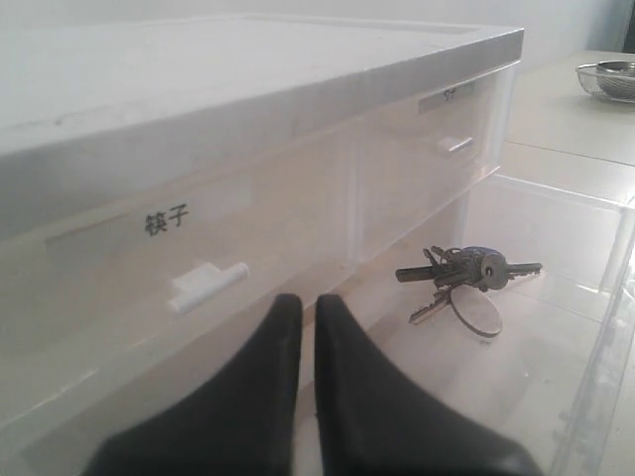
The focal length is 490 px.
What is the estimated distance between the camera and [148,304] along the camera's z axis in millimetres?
132

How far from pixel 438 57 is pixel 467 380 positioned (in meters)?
0.239

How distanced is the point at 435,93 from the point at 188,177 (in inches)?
5.45

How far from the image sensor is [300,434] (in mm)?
314

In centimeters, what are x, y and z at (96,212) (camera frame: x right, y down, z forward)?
(-4.8, -0.1, 10.7)

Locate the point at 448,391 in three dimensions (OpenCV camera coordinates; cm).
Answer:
(9.3, 12.2, 34.4)

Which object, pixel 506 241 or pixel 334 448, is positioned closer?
pixel 334 448

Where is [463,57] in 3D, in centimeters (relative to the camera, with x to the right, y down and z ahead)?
(7.1, -7.6, 23.5)

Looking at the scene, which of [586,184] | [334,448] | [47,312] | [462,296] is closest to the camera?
[334,448]

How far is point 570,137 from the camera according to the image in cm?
85.4

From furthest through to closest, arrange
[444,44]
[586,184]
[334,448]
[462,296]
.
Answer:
[586,184] → [462,296] → [444,44] → [334,448]

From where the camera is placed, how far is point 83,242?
0.110 m

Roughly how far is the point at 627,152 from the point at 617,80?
0.441 m

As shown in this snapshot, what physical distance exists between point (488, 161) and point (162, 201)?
0.253 metres

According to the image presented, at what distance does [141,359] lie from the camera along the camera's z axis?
137 mm

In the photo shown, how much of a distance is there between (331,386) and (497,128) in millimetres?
272

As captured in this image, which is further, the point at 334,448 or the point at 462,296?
the point at 462,296

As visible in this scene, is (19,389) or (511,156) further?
(511,156)

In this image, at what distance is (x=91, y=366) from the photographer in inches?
4.93

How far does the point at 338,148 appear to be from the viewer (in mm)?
181

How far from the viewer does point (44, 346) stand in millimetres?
113

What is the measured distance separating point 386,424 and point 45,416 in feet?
0.320

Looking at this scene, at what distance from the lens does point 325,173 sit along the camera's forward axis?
179 millimetres
